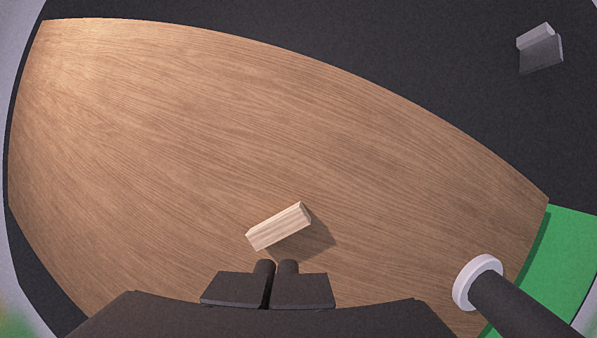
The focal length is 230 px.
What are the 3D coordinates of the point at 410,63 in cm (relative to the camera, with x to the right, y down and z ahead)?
(55.9, -53.1, 96.8)

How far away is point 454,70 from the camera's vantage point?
37.39 inches

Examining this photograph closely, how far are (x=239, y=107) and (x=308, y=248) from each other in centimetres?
18.0

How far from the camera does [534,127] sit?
916 millimetres

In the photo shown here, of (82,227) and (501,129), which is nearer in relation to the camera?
(82,227)

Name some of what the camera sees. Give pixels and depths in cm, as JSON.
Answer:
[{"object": "block", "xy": [279, 227], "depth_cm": 22.9}]

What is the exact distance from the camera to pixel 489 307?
171 mm

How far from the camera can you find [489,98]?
0.941 m

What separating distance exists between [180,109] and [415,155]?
0.940 feet

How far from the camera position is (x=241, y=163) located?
252mm

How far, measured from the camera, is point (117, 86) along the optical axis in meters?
0.259

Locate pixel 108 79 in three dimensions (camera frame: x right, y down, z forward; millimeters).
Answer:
(-306, -144, 259)

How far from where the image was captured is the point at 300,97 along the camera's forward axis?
0.243 metres

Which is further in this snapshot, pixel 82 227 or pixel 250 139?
pixel 82 227

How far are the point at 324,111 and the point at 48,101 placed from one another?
1.972 feet

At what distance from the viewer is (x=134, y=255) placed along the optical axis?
274mm

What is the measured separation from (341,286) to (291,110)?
218 millimetres

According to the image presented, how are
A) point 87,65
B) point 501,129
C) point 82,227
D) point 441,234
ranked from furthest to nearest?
1. point 501,129
2. point 82,227
3. point 87,65
4. point 441,234
